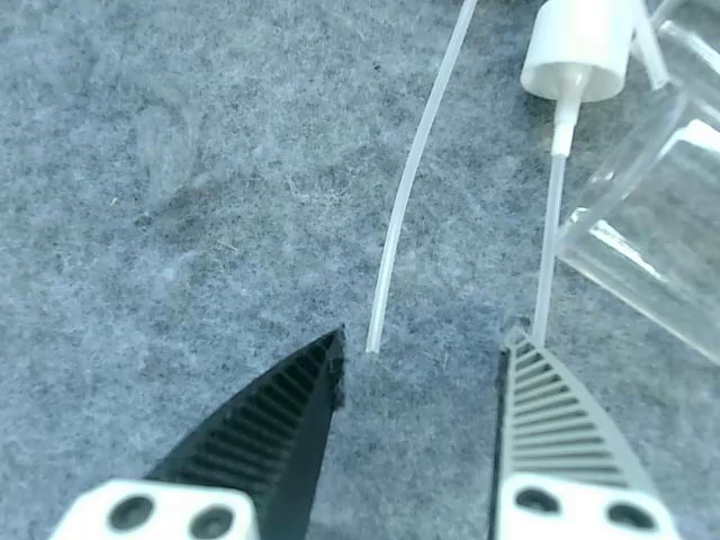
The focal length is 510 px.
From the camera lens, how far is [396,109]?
166 millimetres

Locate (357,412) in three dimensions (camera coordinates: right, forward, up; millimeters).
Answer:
(-1, 160, -45)

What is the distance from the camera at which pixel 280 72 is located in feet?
0.56

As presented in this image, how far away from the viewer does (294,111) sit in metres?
0.17

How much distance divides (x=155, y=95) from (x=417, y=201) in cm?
9.8

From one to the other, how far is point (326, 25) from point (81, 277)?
117 mm

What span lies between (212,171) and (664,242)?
0.14 m

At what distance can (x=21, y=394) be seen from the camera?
0.555 feet

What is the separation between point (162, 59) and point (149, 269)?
73 mm

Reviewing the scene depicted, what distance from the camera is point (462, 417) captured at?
0.514 feet

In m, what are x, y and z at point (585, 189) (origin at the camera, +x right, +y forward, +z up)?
(0.070, 0.158, 0.024)

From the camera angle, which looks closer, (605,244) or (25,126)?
(605,244)

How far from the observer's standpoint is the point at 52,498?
166mm

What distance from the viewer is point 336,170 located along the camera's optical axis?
0.546 feet

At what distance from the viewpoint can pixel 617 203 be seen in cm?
15.6

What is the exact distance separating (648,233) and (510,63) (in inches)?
2.68

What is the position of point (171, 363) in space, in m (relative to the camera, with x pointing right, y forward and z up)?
(-0.061, 0.166, -0.031)

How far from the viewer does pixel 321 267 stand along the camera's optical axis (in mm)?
164

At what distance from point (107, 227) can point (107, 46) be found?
2.52 inches
